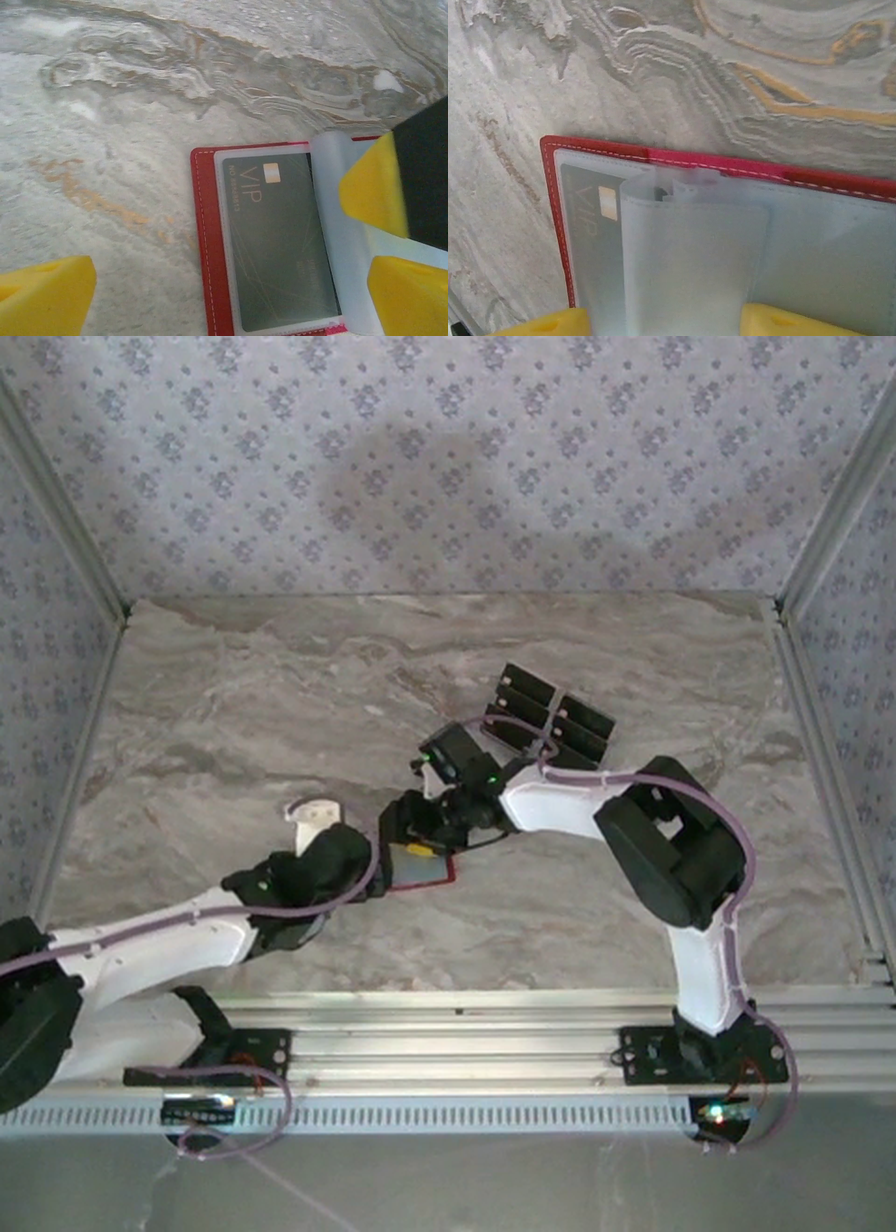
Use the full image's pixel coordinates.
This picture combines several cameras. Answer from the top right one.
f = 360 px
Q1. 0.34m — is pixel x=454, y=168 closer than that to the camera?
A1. Yes

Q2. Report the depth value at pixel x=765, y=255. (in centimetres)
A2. 8.6cm

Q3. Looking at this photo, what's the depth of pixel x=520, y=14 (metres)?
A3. 0.146m

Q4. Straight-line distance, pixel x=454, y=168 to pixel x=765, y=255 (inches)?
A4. 9.8in

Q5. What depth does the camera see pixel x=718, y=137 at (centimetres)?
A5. 9.5cm

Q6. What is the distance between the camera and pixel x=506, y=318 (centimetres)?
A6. 26.0cm

